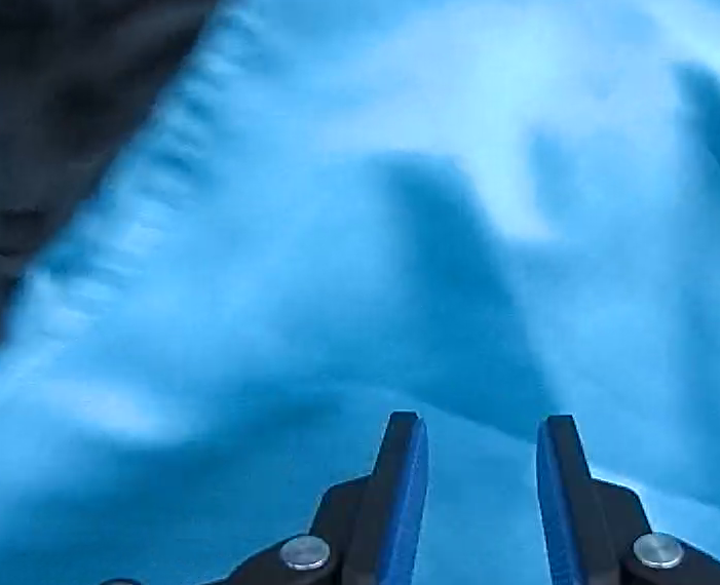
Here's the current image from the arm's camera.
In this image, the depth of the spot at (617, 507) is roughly 3.2 inches.
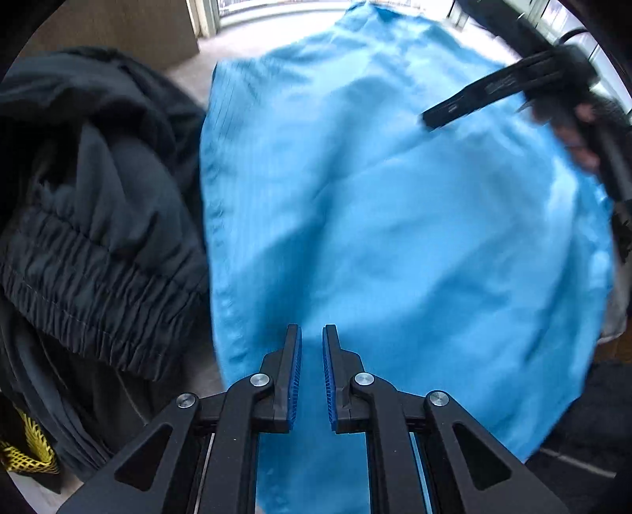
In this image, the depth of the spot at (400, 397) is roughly 2.8 inches.
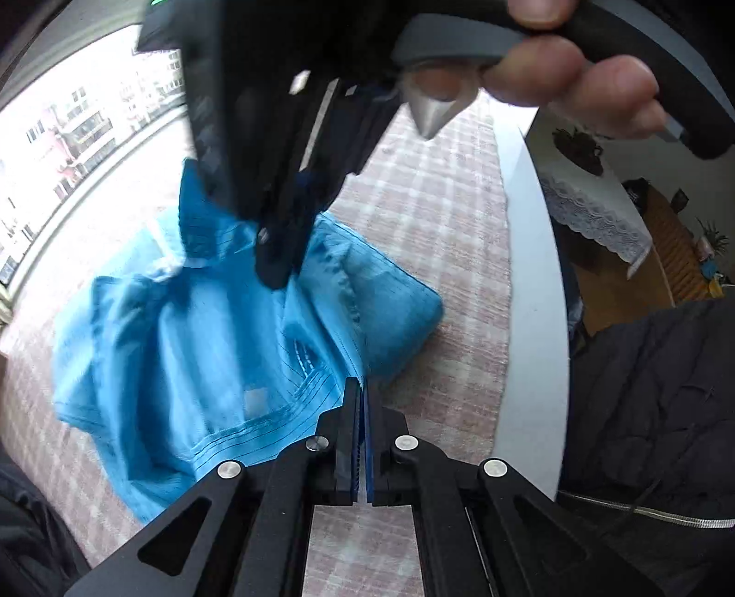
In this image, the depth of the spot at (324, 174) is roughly 4.1 inches.
